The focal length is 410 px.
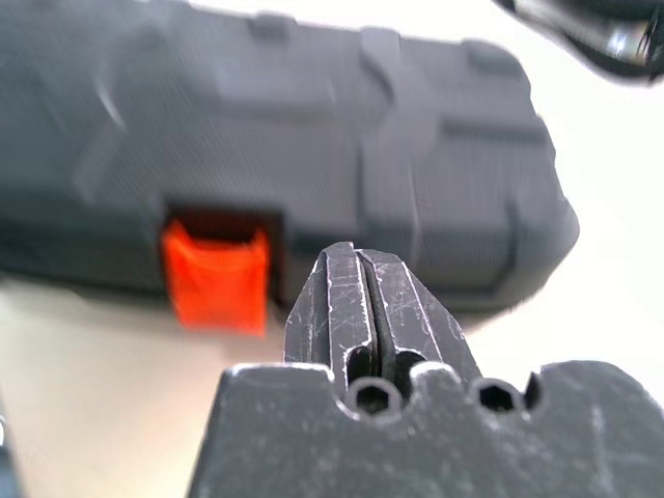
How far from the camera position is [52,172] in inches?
4.87

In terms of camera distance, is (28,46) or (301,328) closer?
(301,328)

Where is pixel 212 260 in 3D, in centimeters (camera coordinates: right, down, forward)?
(-3.4, 0.4, 12.1)

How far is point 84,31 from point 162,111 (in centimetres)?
6.3

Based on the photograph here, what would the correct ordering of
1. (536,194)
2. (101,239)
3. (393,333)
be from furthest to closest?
(536,194) → (101,239) → (393,333)

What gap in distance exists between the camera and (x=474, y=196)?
5.52 inches

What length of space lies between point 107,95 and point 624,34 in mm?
361

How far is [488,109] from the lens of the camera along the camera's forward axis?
6.56 inches

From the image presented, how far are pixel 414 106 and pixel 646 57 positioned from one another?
9.93 inches

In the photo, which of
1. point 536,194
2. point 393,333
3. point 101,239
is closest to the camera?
point 393,333

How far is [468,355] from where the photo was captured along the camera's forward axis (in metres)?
0.063

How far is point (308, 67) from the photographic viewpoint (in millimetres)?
162

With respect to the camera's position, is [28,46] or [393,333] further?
[28,46]

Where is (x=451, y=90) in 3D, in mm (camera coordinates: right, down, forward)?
(51, -64, 169)

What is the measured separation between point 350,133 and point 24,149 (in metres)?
0.106

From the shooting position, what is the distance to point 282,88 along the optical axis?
0.152 metres

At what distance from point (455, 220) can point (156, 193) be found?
0.305 ft

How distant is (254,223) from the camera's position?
12.3cm

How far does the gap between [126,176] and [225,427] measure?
102 mm

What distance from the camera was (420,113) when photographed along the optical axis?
157 mm

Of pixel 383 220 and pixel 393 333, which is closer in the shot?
pixel 393 333

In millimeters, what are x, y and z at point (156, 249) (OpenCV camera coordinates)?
(-50, 1, 119)

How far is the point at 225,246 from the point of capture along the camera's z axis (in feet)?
0.404
